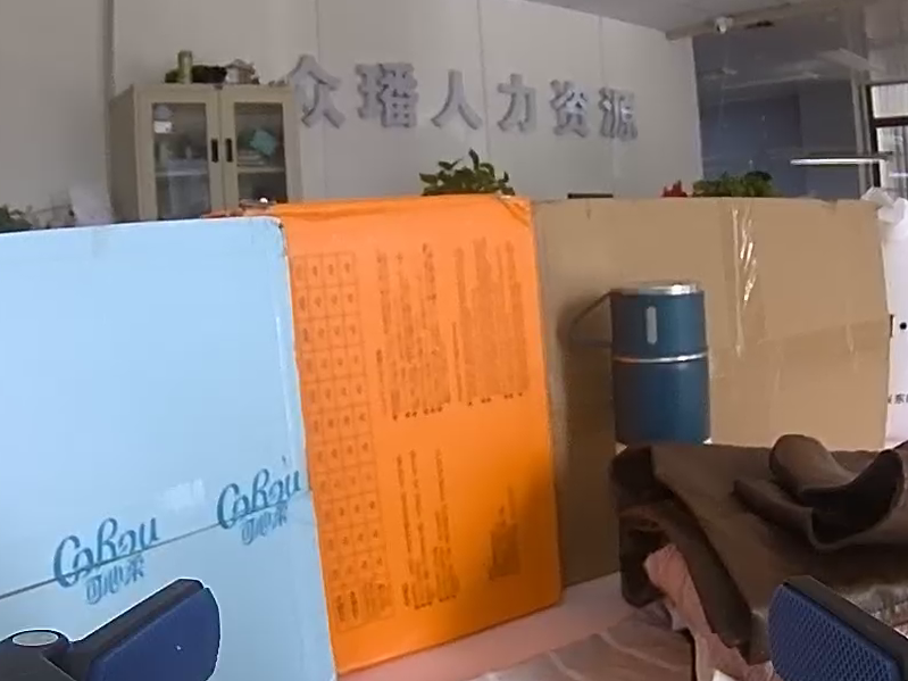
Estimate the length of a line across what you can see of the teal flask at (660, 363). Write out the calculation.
Real size: about 6.5 cm
Opposite edges: (611, 366), (709, 361)
Size in the image = sqrt((709 - 611)^2 + (366 - 361)^2) = 98 px
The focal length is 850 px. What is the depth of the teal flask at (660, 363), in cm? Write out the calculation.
Distance from the camera = focal length * real size / size in the image = 850 * 6.5 / 98 = 56.4 cm
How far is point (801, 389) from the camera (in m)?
0.720
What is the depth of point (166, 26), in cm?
370.3
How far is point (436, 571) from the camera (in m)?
0.536
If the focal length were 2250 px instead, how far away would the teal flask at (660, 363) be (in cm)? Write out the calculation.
Distance from the camera = focal length * real size / size in the image = 2250 * 6.5 / 98 = 149.2 cm
